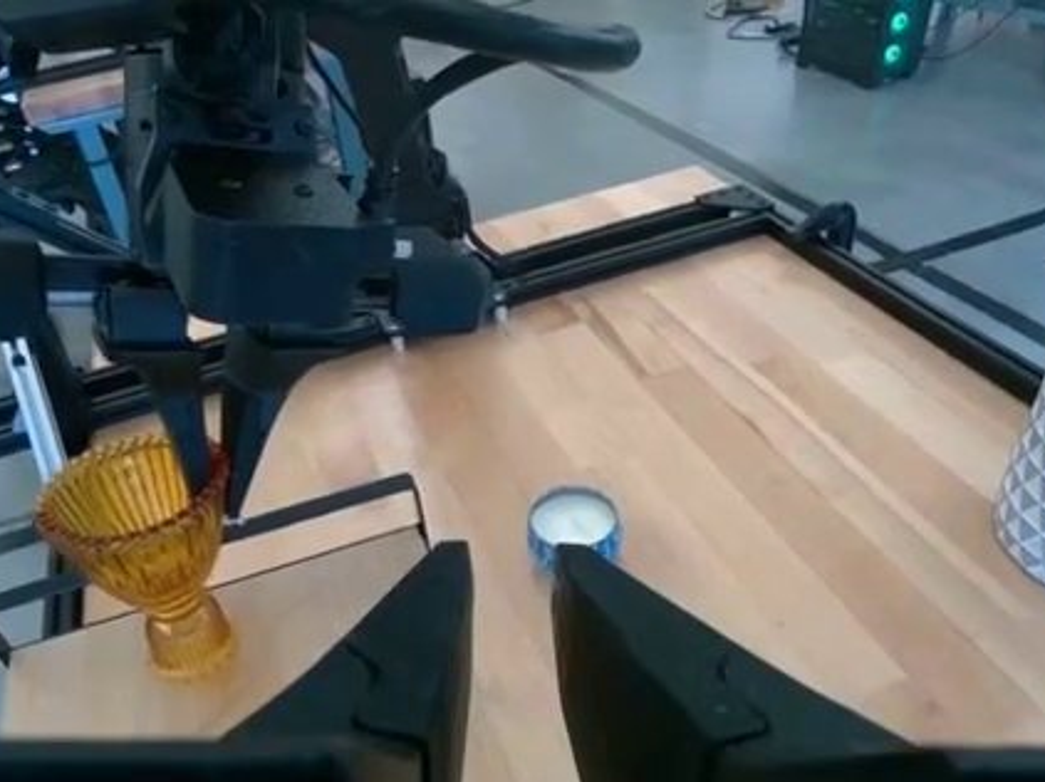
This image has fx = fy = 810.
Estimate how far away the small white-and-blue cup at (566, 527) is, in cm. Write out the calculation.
Actual span ≈ 6.1 cm
Endpoints: (528, 535), (618, 518)
Span in the image = √((618 − 528)² + (535 − 518)²) = 92 px
Distance from the camera = focal length × actual span / span in the image = 810 × 6.1 / 92 = 53.7 cm
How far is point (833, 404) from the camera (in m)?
0.639
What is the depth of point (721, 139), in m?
3.167
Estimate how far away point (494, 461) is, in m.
0.642
